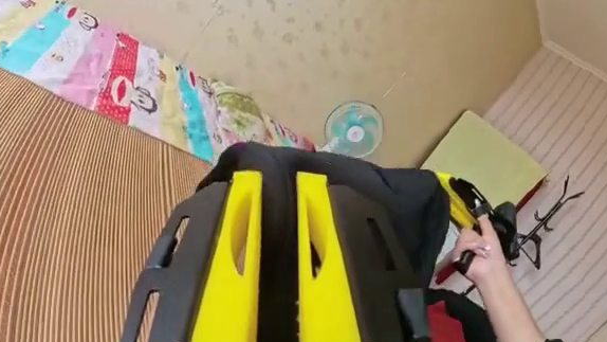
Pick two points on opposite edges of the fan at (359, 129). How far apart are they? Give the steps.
Actual span: about 32.8 cm
Endpoints: (326, 123), (381, 133)
Span in the image = sqrt((381 - 326)^2 + (133 - 123)^2) = 56 px
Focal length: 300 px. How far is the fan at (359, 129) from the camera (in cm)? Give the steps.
Distance from the camera = focal length * actual span / span in the image = 300 * 32.8 / 56 = 175.7 cm
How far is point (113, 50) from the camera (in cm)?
98.7
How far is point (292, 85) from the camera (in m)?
1.675
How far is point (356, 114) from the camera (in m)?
1.645
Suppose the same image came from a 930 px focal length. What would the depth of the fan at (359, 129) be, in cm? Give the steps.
Distance from the camera = focal length * actual span / span in the image = 930 * 32.8 / 56 = 544.7 cm
